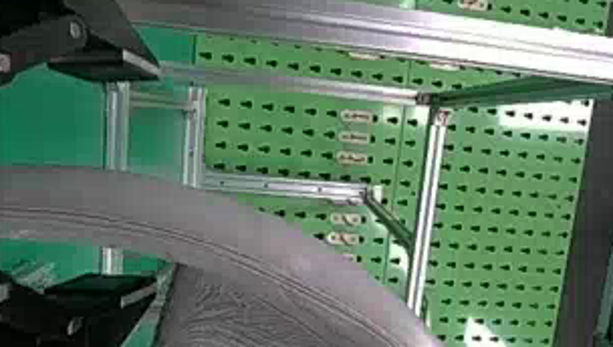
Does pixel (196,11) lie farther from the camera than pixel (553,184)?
no
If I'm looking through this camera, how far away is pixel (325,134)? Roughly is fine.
roughly 1048 mm
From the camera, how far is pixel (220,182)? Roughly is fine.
roughly 1031 mm
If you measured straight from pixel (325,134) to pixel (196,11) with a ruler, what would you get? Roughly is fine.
roughly 858 mm
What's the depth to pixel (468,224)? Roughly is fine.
roughly 1088 mm
